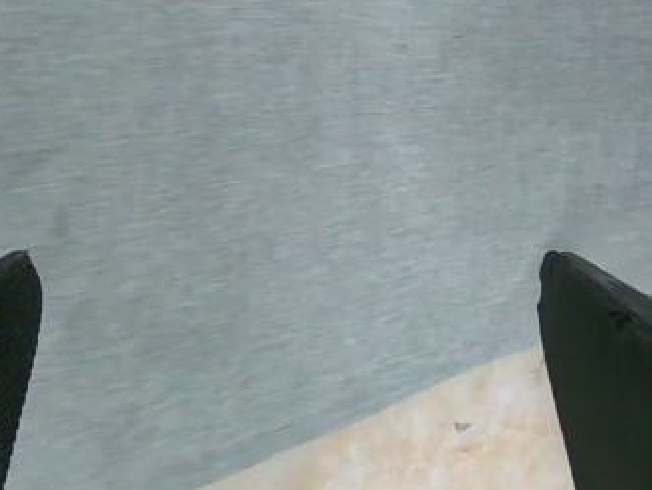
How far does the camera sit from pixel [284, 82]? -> 14 in.
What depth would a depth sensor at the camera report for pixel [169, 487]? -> 14 in.
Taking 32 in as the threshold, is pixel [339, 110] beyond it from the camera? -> No.
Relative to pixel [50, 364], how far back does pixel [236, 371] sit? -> 2 in.
